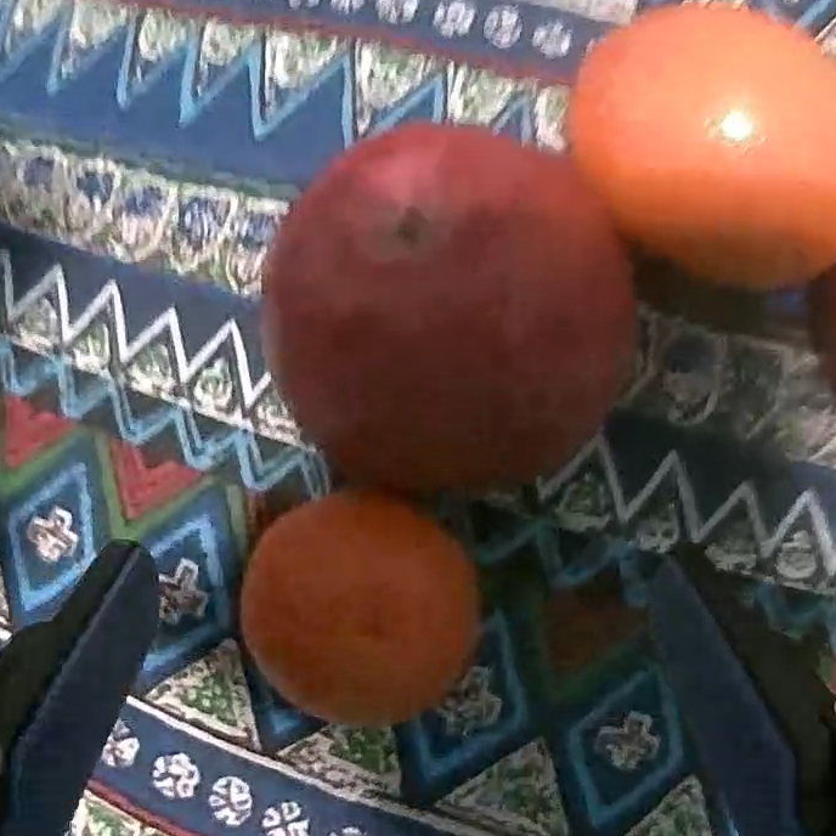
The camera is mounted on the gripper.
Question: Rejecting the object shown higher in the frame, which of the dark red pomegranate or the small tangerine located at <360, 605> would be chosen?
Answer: the small tangerine

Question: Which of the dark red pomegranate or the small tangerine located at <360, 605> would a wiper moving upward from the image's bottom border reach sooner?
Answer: the small tangerine

